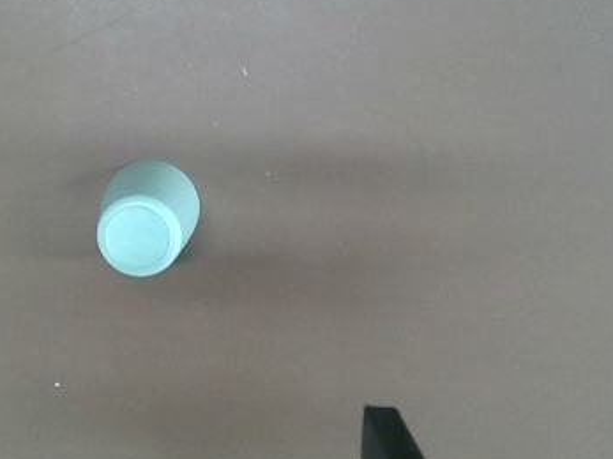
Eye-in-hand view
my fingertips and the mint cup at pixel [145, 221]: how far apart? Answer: About 289 millimetres
